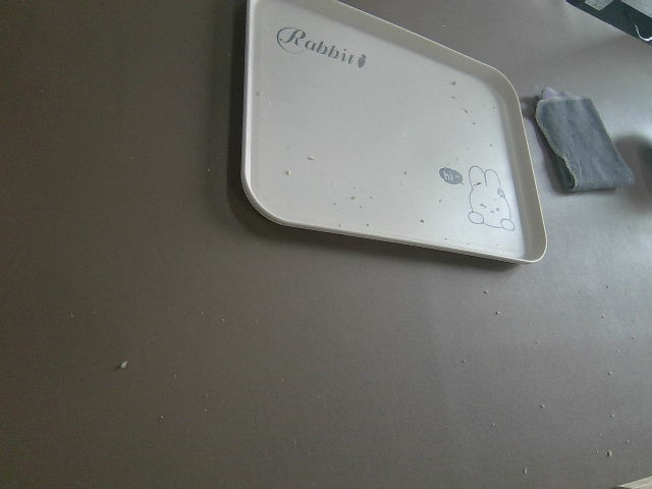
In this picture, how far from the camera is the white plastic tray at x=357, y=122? about 40.0 cm
